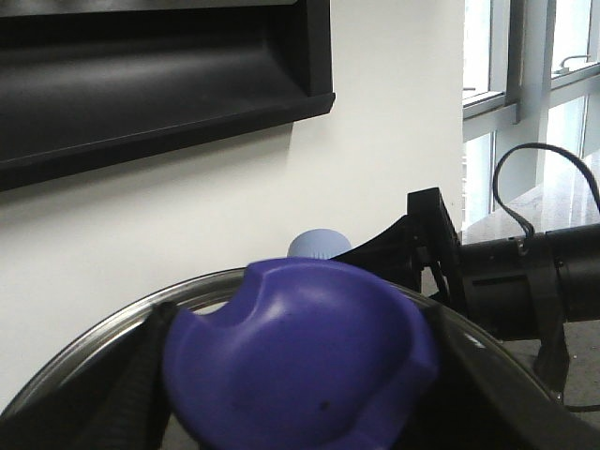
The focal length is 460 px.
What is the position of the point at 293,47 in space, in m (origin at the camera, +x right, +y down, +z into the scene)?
(-0.007, -0.170, 0.497)

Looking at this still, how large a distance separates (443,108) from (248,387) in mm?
765

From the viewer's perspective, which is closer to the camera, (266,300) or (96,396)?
(96,396)

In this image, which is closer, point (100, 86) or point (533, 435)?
point (533, 435)

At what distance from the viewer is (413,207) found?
27.9 cm

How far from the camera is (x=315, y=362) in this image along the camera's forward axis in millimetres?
108

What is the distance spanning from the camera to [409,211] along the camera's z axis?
0.28m

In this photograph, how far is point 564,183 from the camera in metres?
1.09

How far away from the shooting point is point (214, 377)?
0.330 ft

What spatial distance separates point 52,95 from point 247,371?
0.35 m

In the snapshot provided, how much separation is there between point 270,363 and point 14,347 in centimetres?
42.3

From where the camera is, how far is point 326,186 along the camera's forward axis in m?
0.65

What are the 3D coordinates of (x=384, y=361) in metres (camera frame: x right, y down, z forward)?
(0.019, 0.036, 0.106)

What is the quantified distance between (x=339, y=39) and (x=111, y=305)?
0.42 m

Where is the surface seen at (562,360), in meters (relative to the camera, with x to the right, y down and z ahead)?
(0.135, 0.080, 0.241)

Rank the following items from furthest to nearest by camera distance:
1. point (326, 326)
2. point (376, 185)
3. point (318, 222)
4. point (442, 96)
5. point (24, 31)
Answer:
point (442, 96) → point (376, 185) → point (318, 222) → point (24, 31) → point (326, 326)

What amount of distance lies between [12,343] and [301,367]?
1.393ft

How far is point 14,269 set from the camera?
416 mm

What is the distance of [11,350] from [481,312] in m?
0.41

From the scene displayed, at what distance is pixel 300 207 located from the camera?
0.63 metres

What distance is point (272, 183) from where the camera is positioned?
1.931ft

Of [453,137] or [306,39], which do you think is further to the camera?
[453,137]

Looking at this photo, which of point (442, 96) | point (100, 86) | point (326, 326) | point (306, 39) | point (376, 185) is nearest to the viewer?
point (326, 326)
